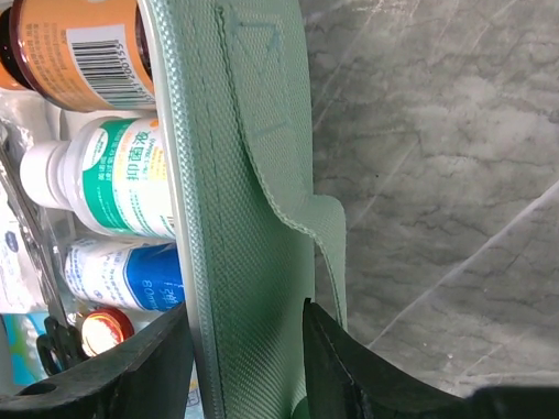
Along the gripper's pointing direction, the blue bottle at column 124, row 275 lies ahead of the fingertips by 2.7 cm.
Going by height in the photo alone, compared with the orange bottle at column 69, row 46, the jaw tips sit lower.
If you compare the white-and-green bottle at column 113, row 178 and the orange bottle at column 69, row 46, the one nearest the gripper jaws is the white-and-green bottle.
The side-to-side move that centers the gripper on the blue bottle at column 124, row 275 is 5.2 cm left.
